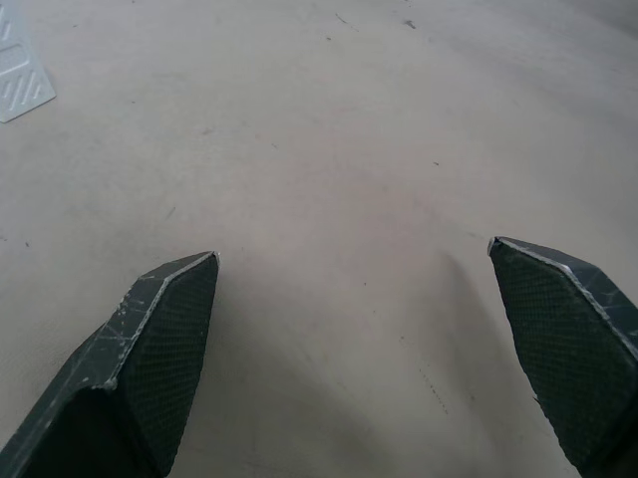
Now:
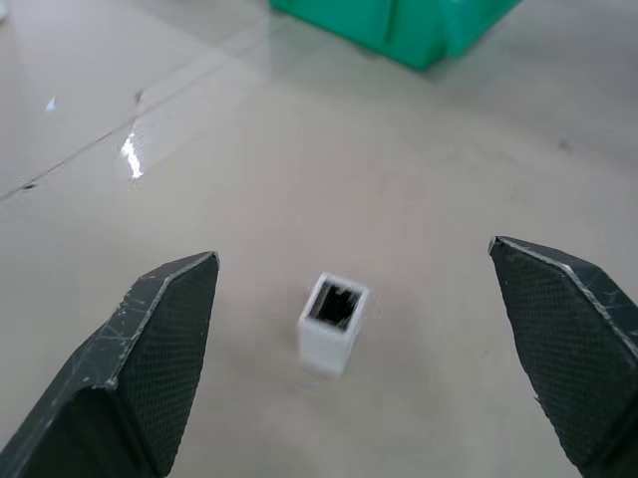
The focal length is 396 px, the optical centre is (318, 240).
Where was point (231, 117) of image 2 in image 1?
out of view
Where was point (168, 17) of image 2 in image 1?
out of view
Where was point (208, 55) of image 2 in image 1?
out of view
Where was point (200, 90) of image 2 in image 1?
out of view
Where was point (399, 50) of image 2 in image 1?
out of view
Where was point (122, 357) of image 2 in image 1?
on the gripper
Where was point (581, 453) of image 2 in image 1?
on the gripper
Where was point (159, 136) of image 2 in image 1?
out of view
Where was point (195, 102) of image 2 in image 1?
out of view
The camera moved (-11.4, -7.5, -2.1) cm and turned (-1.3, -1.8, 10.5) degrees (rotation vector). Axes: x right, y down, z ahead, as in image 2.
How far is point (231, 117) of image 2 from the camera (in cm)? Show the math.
Match in image 1: out of view, so can't triangulate
Depth by eye ≈ 22.6 cm
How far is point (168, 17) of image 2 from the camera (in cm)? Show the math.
Match in image 1: out of view, so can't triangulate
Depth by eye ≈ 28.9 cm
